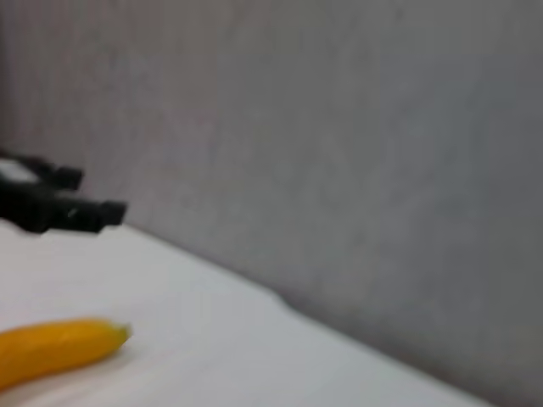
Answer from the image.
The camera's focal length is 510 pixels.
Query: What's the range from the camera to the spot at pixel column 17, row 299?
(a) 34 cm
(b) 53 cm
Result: b
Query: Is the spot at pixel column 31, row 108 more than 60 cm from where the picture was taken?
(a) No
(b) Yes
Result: b
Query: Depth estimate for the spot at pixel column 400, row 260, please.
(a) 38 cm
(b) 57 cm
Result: b
